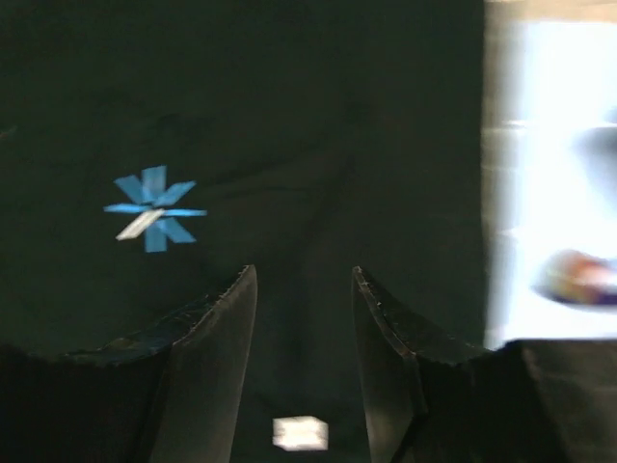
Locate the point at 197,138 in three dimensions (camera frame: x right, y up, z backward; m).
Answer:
(-0.076, 0.058, -0.241)

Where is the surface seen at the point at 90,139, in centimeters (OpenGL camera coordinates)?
(-13.8, 5.5, -23.0)

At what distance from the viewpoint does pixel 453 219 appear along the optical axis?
278 mm

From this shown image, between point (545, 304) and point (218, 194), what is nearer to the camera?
point (218, 194)

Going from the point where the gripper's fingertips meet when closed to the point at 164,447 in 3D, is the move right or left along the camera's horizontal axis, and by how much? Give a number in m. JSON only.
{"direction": "left", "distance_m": 0.023}

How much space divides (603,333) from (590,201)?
0.12 metres

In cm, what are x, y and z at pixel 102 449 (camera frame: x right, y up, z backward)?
(-3.0, -3.1, -5.3)

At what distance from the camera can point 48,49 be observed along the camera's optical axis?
21.7cm

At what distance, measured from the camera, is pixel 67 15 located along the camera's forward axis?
21.6 cm

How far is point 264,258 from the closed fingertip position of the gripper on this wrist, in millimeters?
115

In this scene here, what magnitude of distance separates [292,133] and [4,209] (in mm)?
183

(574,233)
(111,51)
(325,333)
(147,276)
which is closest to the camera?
(111,51)

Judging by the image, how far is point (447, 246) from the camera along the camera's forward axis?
0.923 ft

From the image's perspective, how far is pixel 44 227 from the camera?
0.23 metres

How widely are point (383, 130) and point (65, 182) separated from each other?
20.6cm

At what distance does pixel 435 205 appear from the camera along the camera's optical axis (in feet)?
0.90

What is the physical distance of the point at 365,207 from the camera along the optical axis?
265 millimetres

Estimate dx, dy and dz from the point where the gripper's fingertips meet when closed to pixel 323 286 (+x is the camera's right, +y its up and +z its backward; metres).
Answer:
(0.010, -0.022, -0.121)

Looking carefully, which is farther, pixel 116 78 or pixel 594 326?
pixel 594 326

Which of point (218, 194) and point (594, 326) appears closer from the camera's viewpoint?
point (218, 194)

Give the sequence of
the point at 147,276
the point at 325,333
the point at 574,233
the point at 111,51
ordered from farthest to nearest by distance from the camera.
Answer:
the point at 574,233
the point at 325,333
the point at 147,276
the point at 111,51

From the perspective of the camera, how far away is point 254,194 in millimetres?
252

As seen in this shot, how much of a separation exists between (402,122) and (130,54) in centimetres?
17.6

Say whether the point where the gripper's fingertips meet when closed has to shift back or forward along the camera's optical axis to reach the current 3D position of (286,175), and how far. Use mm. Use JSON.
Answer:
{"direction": "forward", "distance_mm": 104}

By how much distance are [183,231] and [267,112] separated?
9.5 cm

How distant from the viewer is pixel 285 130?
0.814 feet

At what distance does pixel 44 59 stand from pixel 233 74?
108 millimetres
